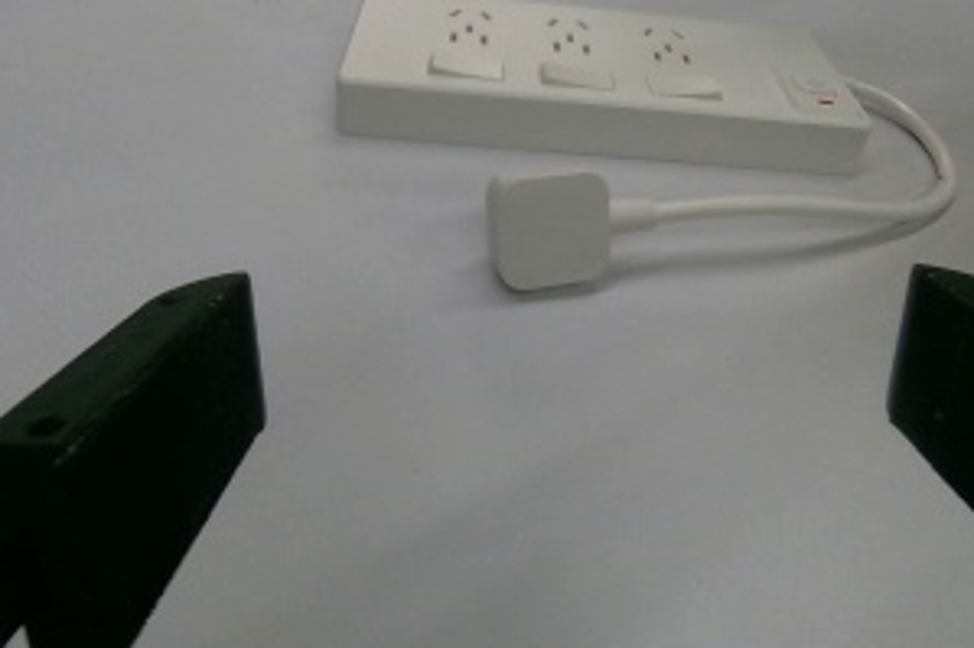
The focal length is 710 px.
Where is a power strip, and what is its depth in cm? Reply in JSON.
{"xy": [503, 73], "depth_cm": 27.9}
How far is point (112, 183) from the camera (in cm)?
24.6
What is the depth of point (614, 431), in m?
0.193
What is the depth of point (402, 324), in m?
0.214
